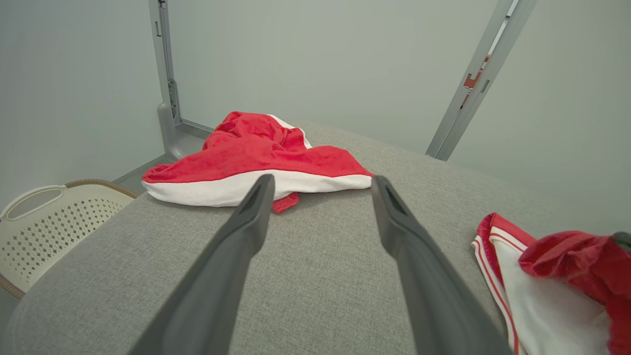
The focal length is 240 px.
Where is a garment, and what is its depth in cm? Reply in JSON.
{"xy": [255, 146], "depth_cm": 29.4}
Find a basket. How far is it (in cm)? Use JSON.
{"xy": [53, 216], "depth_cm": 50.3}
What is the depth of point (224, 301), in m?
0.062
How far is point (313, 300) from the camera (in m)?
0.209
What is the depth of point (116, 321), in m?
0.175
